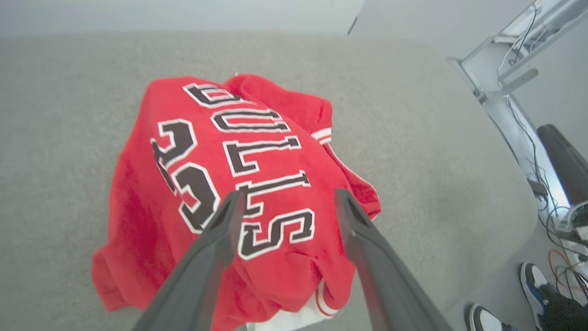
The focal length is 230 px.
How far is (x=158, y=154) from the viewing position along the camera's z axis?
171 mm

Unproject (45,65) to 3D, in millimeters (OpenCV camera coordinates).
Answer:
(-287, -116, 253)

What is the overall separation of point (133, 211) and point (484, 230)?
0.477 m

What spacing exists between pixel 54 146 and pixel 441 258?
1.549 ft

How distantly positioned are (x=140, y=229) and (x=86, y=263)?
0.058m

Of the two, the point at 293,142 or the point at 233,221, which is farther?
the point at 293,142

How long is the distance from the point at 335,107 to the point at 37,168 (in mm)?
346

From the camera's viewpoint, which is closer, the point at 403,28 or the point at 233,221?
the point at 233,221

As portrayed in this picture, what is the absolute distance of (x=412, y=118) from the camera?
0.402 meters

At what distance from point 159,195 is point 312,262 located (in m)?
0.137

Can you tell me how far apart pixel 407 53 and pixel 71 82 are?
0.597 meters

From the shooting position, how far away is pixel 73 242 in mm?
185

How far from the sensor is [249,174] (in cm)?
17.2

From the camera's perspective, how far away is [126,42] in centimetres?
30.5

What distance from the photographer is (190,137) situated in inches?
6.78

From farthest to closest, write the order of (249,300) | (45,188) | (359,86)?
1. (359,86)
2. (45,188)
3. (249,300)

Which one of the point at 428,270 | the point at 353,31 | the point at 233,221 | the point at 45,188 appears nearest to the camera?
the point at 233,221

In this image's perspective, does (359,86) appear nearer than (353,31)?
Yes

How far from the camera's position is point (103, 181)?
0.212 metres

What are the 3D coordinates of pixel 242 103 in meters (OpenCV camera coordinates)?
(-0.046, -0.055, 0.207)

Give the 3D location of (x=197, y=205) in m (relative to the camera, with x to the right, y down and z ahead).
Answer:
(-0.067, 0.028, 0.157)

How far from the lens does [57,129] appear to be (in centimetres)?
22.0

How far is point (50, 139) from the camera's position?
0.214 m
